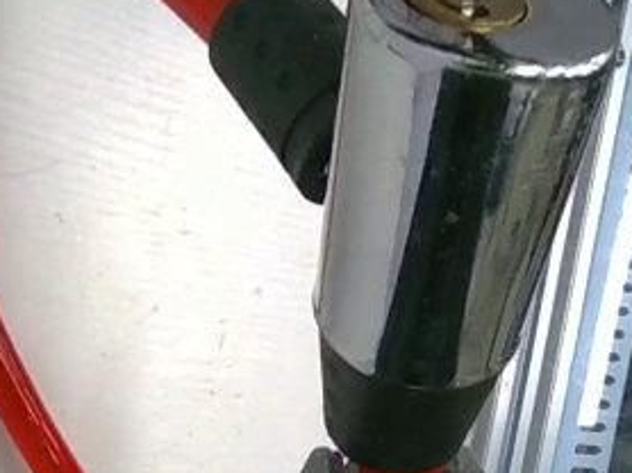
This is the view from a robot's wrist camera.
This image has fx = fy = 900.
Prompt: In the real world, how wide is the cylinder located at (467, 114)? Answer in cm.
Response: 2.4 centimeters

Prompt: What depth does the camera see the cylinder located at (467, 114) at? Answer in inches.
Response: 3.0 inches

